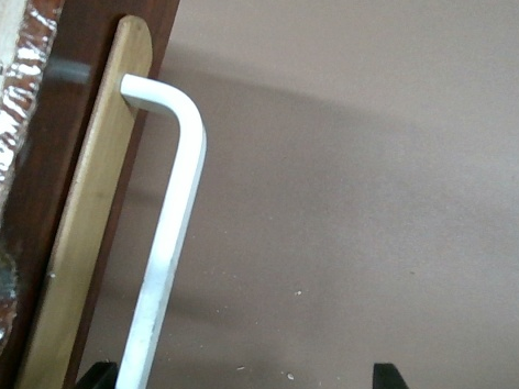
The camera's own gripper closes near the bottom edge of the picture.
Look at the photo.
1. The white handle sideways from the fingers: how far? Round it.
3 cm to the left
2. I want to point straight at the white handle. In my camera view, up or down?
up
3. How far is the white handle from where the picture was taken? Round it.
about 14 cm
